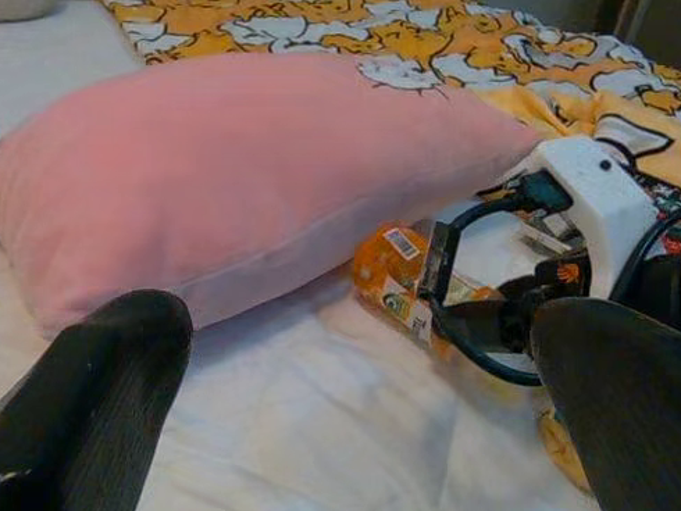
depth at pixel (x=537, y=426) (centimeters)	34.7
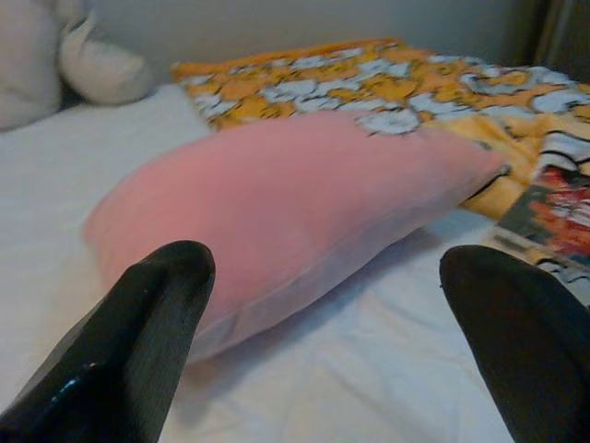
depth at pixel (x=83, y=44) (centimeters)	89.1
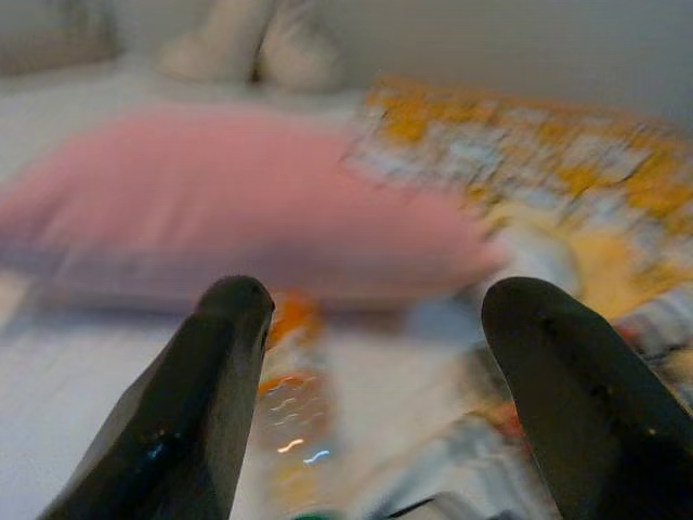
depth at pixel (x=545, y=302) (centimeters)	8.5
